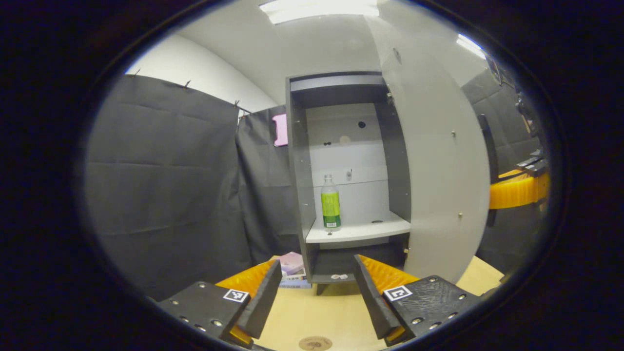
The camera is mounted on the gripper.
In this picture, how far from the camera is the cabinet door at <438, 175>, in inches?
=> Around 10.6 inches.
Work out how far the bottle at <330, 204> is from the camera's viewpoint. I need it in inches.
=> Looks like 21.1 inches.
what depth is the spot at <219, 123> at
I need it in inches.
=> I'd say 42.4 inches.
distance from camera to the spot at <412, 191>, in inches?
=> 16.4 inches.
